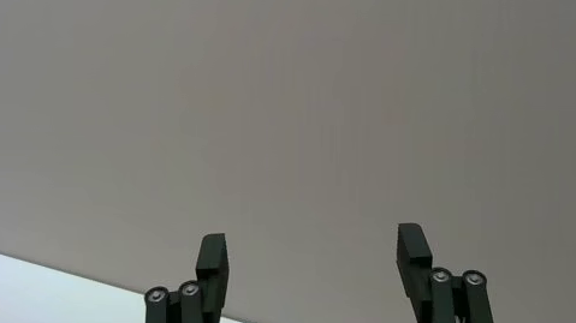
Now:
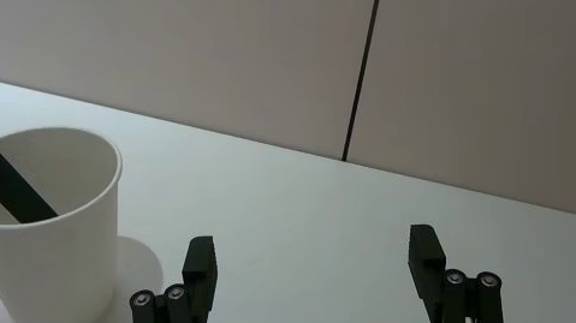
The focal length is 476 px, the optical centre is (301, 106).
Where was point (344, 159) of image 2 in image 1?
out of view
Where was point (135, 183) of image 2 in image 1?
out of view
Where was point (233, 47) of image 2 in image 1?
[447, 255]
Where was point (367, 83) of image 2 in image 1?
out of view
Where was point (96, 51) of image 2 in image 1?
[257, 252]
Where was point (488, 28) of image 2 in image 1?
out of view
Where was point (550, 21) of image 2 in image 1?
out of view
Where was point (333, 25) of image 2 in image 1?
out of view
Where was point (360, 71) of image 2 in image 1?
out of view
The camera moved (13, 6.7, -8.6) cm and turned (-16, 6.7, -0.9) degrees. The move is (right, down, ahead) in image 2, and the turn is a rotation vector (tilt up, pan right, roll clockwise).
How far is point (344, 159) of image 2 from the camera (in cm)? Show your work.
Same point in image 1: out of view, so can't triangulate
Depth by eye ≈ 50.2 cm
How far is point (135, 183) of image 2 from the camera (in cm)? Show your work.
Same point in image 1: out of view, so can't triangulate
Depth by eye ≈ 44.0 cm
